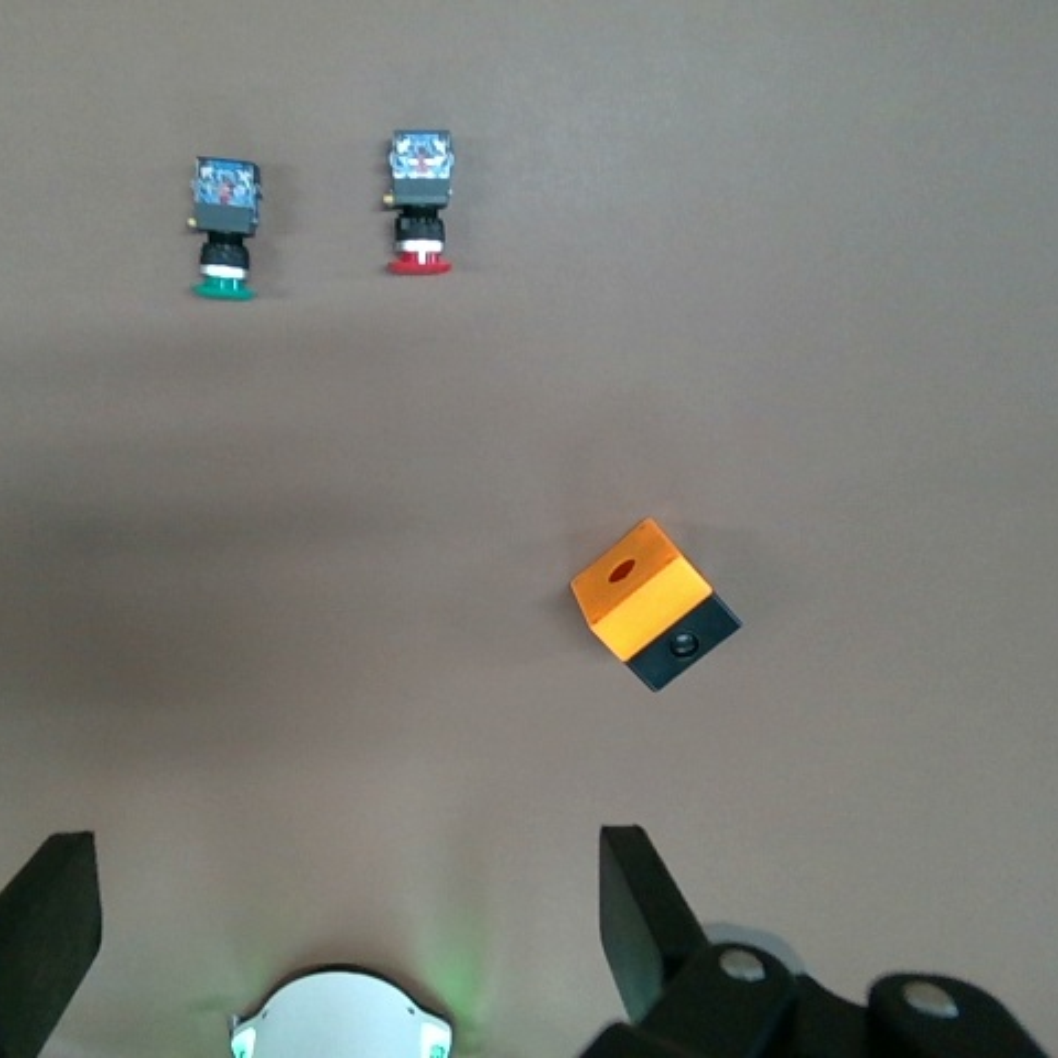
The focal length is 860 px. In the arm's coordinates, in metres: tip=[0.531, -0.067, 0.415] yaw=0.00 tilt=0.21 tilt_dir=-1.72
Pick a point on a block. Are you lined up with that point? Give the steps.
Block: pixel (649, 605)
Going straight down, the gripper lands at: (403, 420)
Offset right in the picture: about 0.152 m
Offset up in the picture: about -0.101 m
Picture right, in the arm's axes = (cos(yaw), sin(yaw)) = (cos(0.00), sin(0.00)) = (1.000, 0.000)
Picture up, in the arm's axes = (-sin(yaw), cos(yaw)) = (0.000, 1.000)
Move = offset right * picture right + offset up * picture up = 0.152 * (1.000, 0.000) + (-0.101) * (0.000, 1.000) = (0.152, -0.101) m
Goal = tip + move = (0.531, -0.067) + (0.152, -0.101) = (0.683, -0.168) m
Distance to move = sqrt(0.152^2 + (-0.101)^2) = 0.182 m
Lined up (within 0.02 m)? 0.182 >= 0.02, so no
